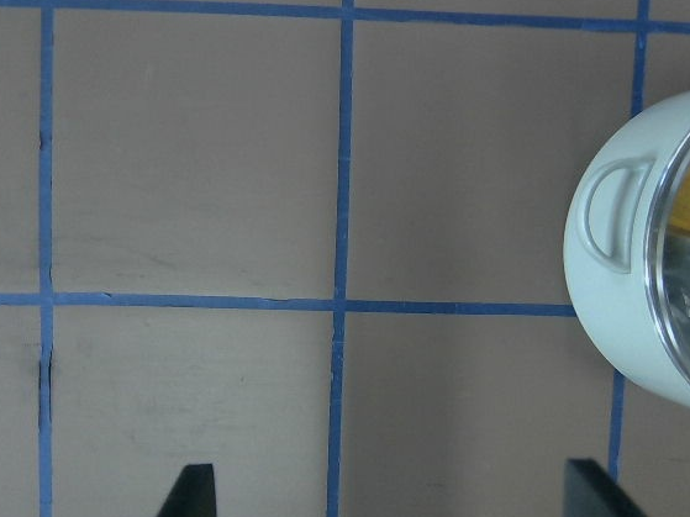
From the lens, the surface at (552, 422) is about 48.7 cm away.
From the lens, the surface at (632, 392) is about 48.8 cm away.
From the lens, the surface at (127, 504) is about 47.7 cm away.
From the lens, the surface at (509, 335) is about 48.2 cm away.
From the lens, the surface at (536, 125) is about 47.6 cm away.
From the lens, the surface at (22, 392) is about 47.0 cm away.
